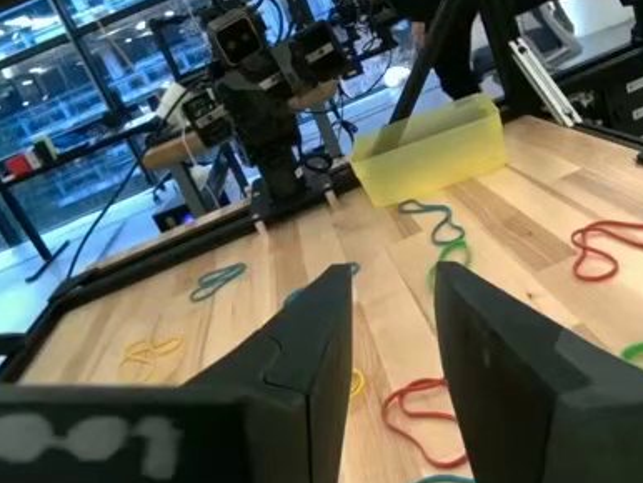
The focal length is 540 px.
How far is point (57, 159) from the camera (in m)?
3.920
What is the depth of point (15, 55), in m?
4.034
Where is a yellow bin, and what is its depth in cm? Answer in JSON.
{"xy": [435, 149], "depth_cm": 64.1}
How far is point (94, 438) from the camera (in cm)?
3.5
